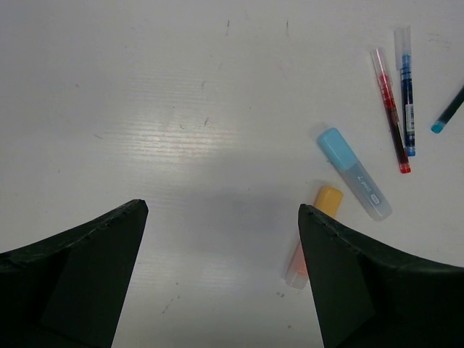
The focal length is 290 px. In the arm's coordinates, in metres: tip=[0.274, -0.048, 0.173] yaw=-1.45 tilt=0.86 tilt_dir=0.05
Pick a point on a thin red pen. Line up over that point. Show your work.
Thin red pen: at (380, 67)
Going straight down, the gripper lands at: (216, 188)
Offset right in the image ≈ 0.180 m
Offset up in the image ≈ 0.134 m
Image right, in the arm's axes = (cos(yaw), sin(yaw)) = (cos(-1.45), sin(-1.45)) = (0.121, -0.993)
Image up, in the arm's axes = (-sin(yaw), cos(yaw)) = (0.993, 0.121)
Move = offset right × image right + offset up × image up = 0.180 × (0.121, -0.993) + 0.134 × (0.993, 0.121) = (0.155, -0.163) m
Target = tip + move = (0.274, -0.048) + (0.155, -0.163) = (0.429, -0.211) m
Distance to move = √(0.155² + (-0.163)²) = 0.225 m
Lined up to begin with (within 0.02 m)? 0.225 ≥ 0.02, so no
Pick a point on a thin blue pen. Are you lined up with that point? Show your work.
Thin blue pen: at (402, 32)
Going straight down, the gripper lands at: (216, 188)
Offset right in the image ≈ 0.204 m
Offset up in the image ≈ 0.173 m
Image right, in the arm's axes = (cos(yaw), sin(yaw)) = (cos(-1.45), sin(-1.45)) = (0.121, -0.993)
Image up, in the arm's axes = (-sin(yaw), cos(yaw)) = (0.993, 0.121)
Move = offset right × image right + offset up × image up = 0.204 × (0.121, -0.993) + 0.173 × (0.993, 0.121) = (0.196, -0.182) m
Target = tip + move = (0.274, -0.048) + (0.196, -0.182) = (0.470, -0.230) m
Distance to move = √(0.196² + (-0.182)²) = 0.267 m
Lined up (within 0.02 m)? 0.267 ≥ 0.02, so no
